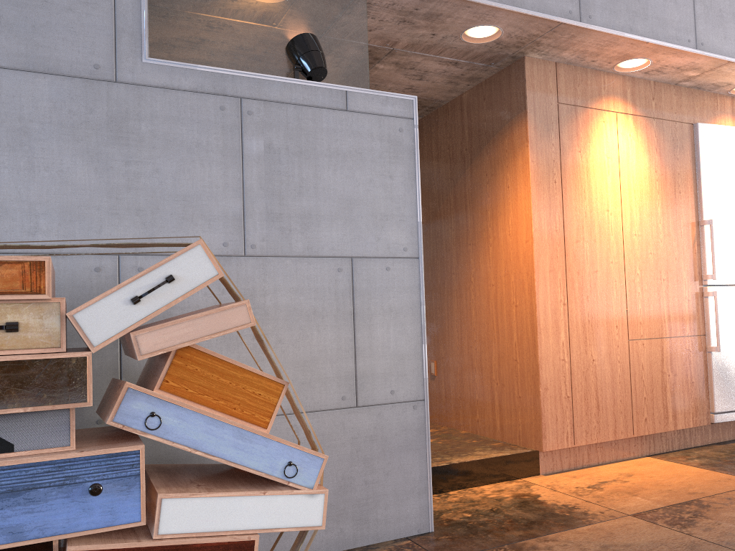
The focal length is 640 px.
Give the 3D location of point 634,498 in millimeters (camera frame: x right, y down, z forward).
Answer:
(1319, 1150, 3485)

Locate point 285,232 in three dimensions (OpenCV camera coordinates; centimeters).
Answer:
(-49, -25, 283)

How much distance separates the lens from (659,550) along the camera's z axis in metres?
2.73

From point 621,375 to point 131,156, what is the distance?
3.38 metres

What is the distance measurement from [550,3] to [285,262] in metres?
2.19

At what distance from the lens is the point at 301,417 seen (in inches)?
86.4

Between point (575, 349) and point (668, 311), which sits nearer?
point (575, 349)

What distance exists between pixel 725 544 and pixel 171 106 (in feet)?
9.91

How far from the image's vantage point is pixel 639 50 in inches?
162

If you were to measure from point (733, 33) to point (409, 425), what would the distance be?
354cm

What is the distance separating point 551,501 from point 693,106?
10.6 ft

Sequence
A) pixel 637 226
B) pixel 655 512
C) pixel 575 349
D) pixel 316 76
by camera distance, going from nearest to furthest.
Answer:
pixel 316 76, pixel 655 512, pixel 575 349, pixel 637 226

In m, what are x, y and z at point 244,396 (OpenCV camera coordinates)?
(-0.48, 0.34, 2.03)

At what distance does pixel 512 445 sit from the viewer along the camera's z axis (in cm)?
425

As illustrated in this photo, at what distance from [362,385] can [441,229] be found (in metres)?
2.38

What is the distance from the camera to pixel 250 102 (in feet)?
9.16

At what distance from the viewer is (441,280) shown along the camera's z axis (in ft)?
16.7

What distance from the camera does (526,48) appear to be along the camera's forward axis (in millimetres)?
4023

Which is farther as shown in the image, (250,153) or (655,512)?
(655,512)

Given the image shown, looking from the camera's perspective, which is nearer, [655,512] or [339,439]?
[339,439]

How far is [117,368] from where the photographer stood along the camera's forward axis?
2490mm

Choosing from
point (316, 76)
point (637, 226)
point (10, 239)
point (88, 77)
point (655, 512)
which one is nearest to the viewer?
point (10, 239)

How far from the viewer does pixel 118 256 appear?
2519 mm
